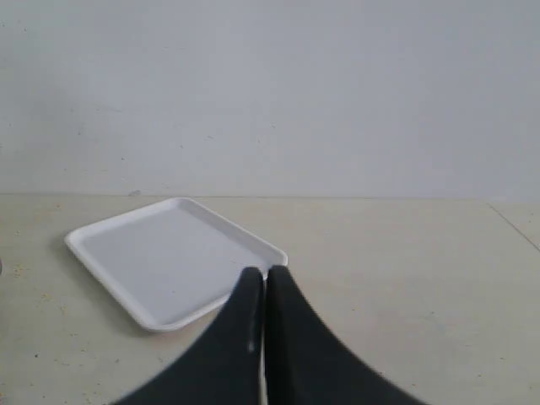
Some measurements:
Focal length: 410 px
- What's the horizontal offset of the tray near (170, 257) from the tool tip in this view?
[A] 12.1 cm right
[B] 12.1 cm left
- B
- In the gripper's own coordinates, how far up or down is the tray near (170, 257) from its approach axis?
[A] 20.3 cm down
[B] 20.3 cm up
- A
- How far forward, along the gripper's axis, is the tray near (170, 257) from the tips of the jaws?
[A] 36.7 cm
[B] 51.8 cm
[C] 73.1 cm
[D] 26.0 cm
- A
